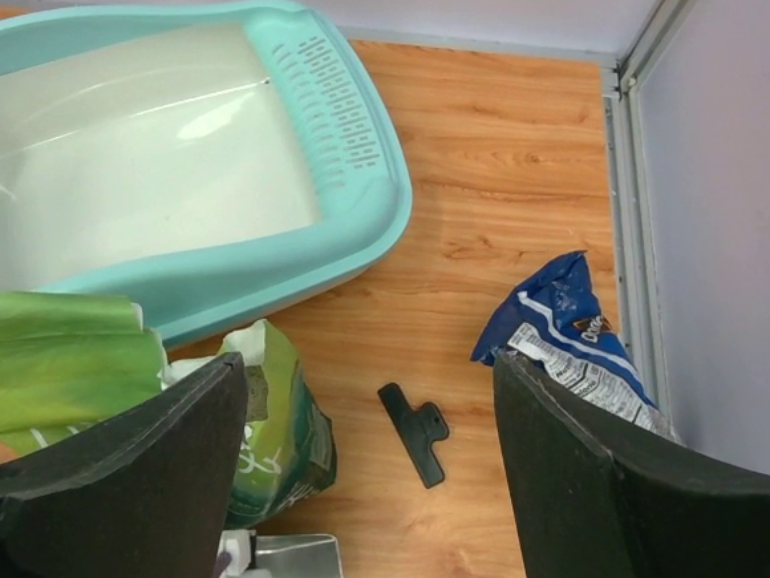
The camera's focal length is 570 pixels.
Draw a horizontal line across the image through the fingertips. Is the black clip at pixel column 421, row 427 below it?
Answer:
Yes.
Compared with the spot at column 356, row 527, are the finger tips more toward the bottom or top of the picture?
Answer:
Top.
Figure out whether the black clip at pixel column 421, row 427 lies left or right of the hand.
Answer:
Right.
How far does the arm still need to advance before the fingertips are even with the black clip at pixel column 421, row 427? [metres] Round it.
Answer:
Approximately 0.16 m.
